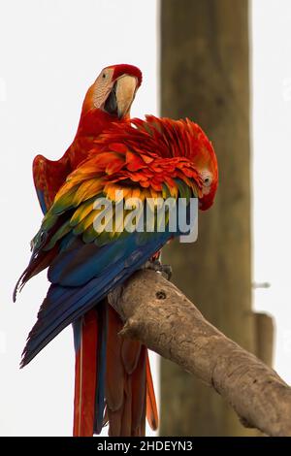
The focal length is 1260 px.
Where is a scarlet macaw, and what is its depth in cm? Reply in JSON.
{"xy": [56, 172], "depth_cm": 242.5}
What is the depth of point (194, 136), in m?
2.254
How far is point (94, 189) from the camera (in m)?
2.137
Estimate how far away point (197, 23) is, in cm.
322.3
